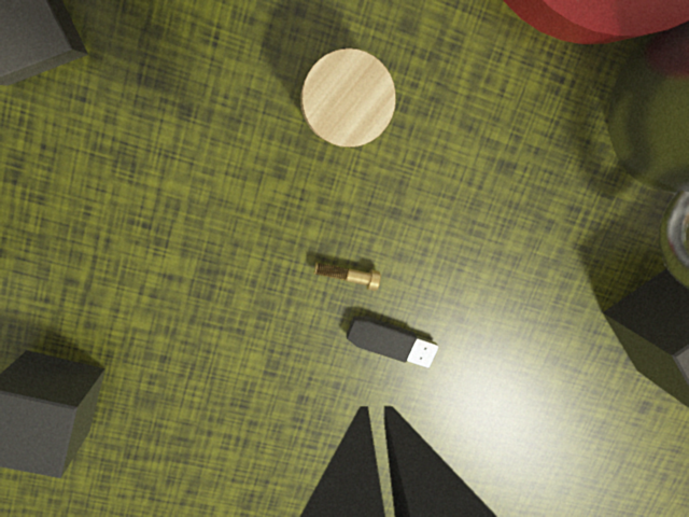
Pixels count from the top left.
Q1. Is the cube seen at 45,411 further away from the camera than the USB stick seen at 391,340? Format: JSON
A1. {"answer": false}

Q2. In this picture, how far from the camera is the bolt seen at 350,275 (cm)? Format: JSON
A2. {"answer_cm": 22.6}

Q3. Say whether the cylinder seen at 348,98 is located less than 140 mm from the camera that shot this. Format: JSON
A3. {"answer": false}

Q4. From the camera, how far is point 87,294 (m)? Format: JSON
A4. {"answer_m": 0.223}

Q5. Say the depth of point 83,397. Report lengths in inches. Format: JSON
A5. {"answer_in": 8.2}

